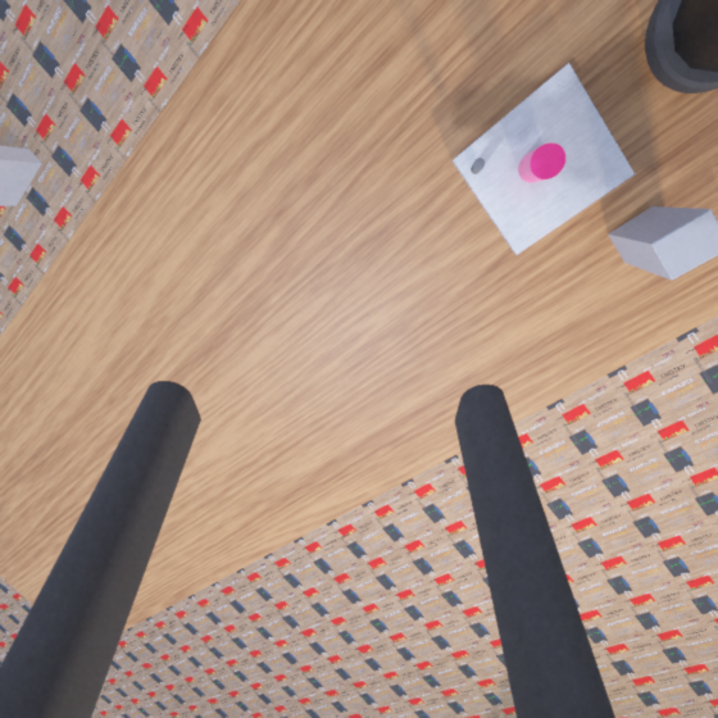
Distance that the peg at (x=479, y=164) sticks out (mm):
56
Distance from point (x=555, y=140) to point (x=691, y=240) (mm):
132
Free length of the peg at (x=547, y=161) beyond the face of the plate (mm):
61
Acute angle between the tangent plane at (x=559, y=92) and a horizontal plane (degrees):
0
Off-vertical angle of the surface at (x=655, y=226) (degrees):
0
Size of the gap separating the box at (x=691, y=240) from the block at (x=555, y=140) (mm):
36
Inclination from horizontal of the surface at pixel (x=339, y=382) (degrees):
0
